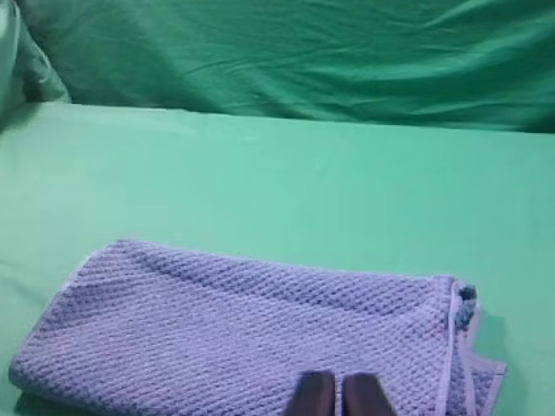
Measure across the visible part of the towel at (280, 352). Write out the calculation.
Real size: about 43.0 cm
Opposite edges: (35, 325), (501, 378)
Size in the image = sqrt((501 - 35)^2 + (378 - 325)^2) = 469 px
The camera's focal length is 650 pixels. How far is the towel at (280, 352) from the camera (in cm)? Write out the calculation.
Distance = focal length * real size / size in the image = 650 * 43.0 / 469 = 59.6 cm
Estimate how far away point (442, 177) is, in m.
0.79
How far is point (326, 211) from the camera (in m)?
0.77
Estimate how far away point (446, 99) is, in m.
0.89
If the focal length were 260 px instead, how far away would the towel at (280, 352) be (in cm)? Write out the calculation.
Distance = focal length * real size / size in the image = 260 * 43.0 / 469 = 23.8 cm
